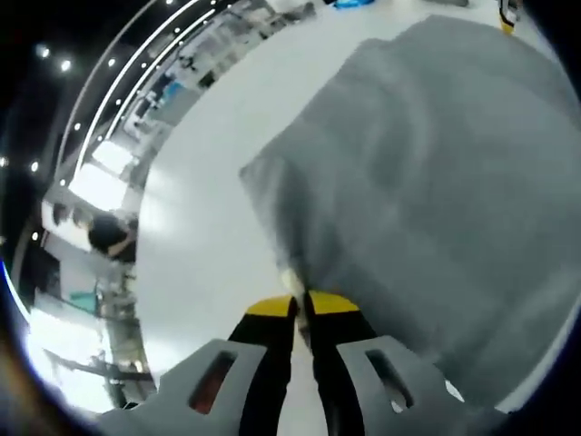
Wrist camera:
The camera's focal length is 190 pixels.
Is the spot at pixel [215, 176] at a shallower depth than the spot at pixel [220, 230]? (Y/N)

N

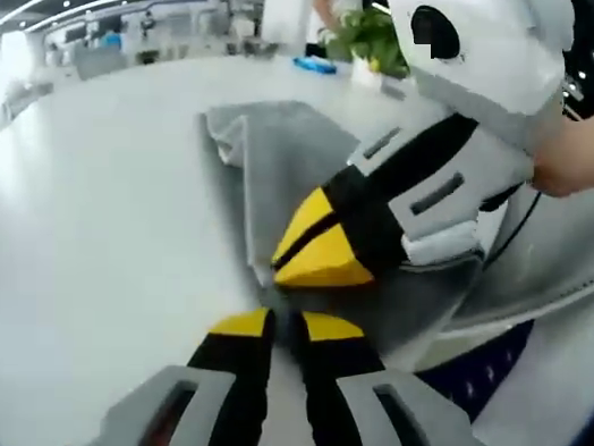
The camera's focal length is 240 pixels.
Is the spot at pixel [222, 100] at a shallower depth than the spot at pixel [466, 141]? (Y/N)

N

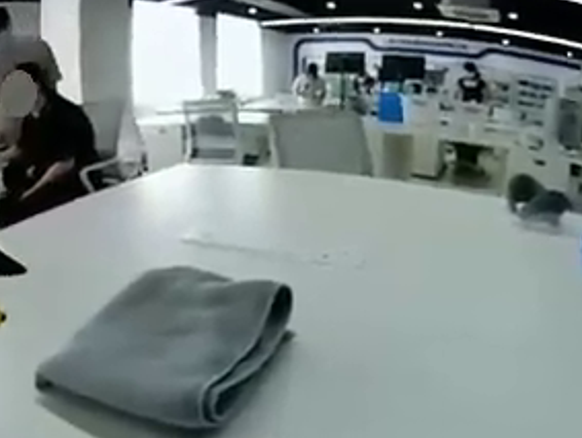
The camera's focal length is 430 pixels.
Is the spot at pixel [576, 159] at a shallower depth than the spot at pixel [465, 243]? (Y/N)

N

